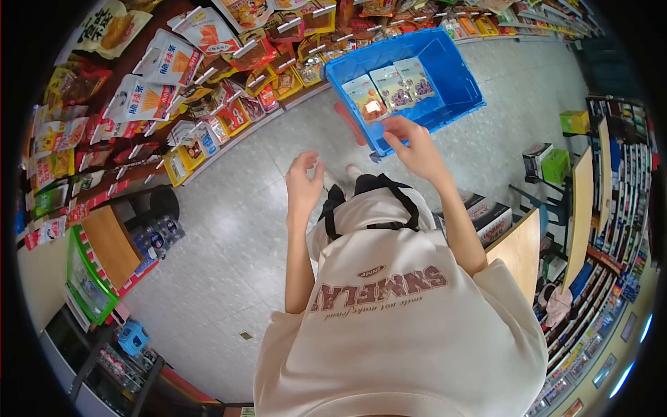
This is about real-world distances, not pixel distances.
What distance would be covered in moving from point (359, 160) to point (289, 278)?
111.5cm

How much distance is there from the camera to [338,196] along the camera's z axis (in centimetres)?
129.2

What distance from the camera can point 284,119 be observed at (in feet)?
4.179

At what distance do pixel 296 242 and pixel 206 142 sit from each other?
3.675 ft

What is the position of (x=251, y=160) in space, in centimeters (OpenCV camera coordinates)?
(-62.2, -39.6, 134.4)

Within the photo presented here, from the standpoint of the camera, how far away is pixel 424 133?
336 millimetres

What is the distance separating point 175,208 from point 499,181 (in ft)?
9.196

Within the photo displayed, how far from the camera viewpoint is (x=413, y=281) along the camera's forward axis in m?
0.246

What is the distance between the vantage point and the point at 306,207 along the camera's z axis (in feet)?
1.327

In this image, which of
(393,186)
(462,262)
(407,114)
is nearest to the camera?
(462,262)

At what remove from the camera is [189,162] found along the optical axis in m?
1.095

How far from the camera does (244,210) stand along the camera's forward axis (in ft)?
4.797

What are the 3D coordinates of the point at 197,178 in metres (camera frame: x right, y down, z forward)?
(-1.090, -0.302, 1.320)

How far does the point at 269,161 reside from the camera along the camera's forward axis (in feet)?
4.492

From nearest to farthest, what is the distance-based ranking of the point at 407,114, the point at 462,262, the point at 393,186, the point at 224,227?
the point at 462,262 → the point at 393,186 → the point at 407,114 → the point at 224,227

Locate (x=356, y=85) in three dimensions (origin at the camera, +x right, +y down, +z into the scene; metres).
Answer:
(0.070, -0.617, 0.853)

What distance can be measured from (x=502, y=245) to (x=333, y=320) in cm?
108.6

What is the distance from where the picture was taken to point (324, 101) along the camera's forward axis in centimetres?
125.0

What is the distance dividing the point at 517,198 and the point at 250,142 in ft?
8.136

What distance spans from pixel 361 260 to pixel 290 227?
174mm

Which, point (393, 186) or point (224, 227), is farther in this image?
point (224, 227)
